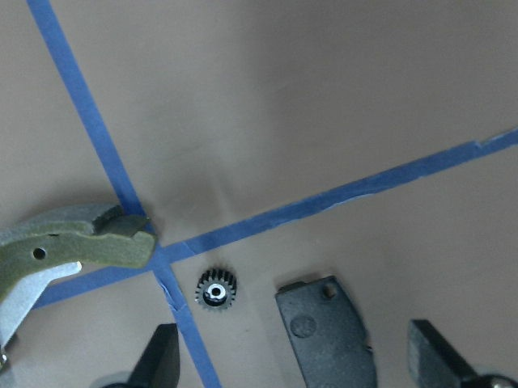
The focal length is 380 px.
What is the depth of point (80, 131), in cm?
18.8
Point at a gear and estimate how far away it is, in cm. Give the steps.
Pixel: (216, 288)
Opposite edges: (215, 308), (217, 268)
Size in pixels = √((217 − 215)² + (308 − 268)²) = 40 px
Actual size ≈ 2.2 cm
Depth = focal length × actual size ÷ size in pixels = 380 × 2.2 ÷ 40 = 20.9 cm
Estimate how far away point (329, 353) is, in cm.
20.9
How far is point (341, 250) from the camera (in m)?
0.20
